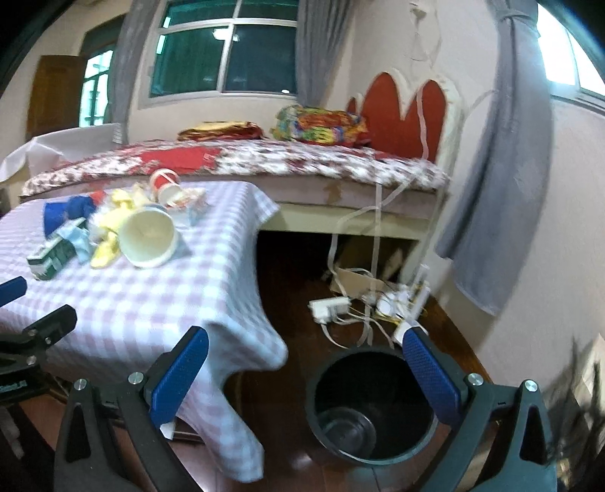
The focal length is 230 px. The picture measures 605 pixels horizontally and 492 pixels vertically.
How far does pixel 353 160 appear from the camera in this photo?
68.1cm

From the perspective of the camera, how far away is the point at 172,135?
1758mm

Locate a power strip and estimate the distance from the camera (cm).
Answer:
(328, 308), 79.0 cm

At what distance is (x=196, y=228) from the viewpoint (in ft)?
1.065

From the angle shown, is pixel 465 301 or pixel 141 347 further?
pixel 465 301

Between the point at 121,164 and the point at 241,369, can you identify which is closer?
the point at 241,369

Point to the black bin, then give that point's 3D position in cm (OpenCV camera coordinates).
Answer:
(368, 408), at (16.0, 37.4, 48.7)

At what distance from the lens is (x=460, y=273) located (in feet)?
1.736

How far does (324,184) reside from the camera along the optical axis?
0.691 meters

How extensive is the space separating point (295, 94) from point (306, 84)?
0.207 m

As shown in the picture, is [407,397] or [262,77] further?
[262,77]

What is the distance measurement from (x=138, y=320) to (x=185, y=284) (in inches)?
2.56

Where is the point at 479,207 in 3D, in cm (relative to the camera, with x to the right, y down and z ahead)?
(46.3, -14.2, 47.9)

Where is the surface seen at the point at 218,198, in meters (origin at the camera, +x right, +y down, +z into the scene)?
(-0.183, -0.131, 0.453)

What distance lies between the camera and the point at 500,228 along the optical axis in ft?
1.286

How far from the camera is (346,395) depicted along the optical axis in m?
0.491

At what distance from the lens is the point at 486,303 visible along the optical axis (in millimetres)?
429

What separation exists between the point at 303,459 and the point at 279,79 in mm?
2636

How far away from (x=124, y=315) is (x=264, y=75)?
2431mm
